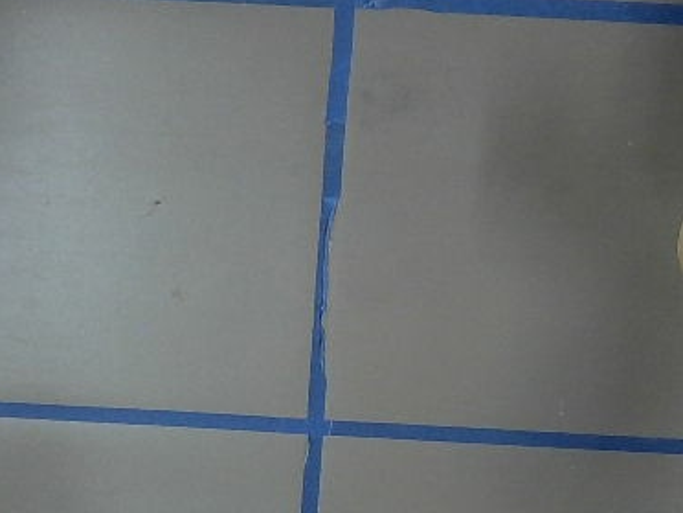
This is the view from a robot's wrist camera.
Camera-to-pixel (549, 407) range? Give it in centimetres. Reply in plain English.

Estimated at 49.3 centimetres.

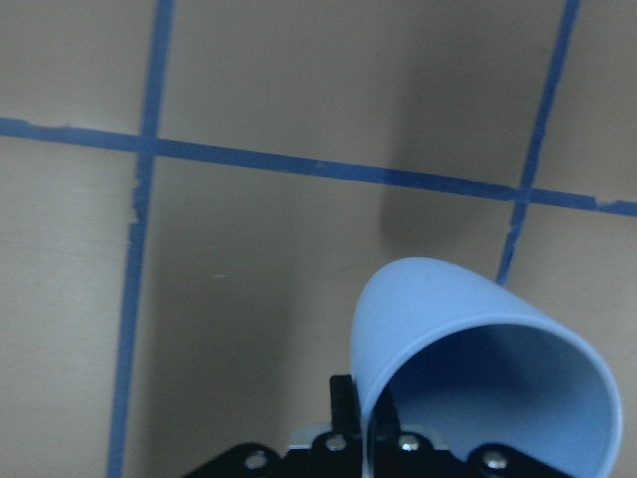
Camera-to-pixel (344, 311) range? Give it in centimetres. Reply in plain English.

Estimated at 29.3 centimetres.

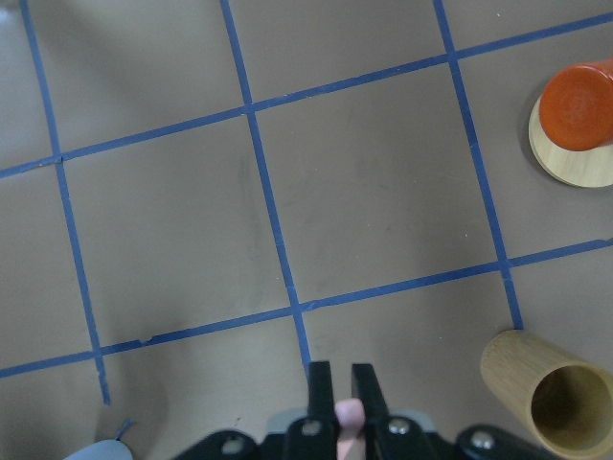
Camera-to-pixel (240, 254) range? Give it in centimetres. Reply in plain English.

Estimated at 51.7 centimetres.

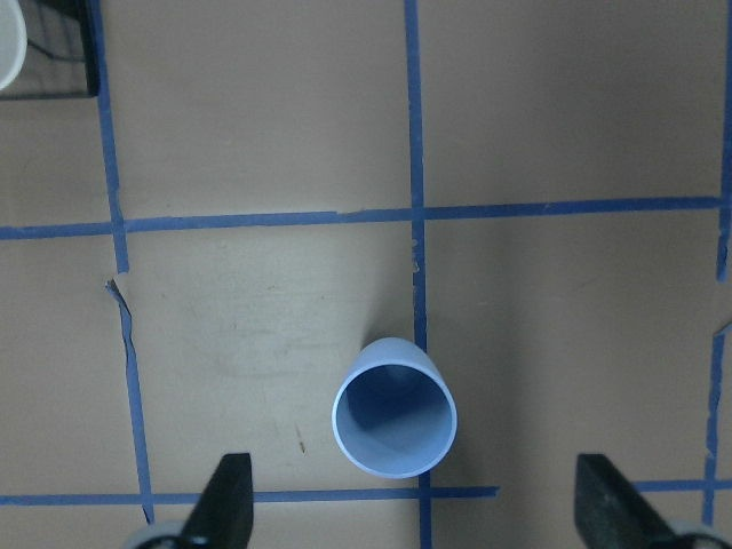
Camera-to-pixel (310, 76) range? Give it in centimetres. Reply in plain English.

Estimated at 40.9 centimetres.

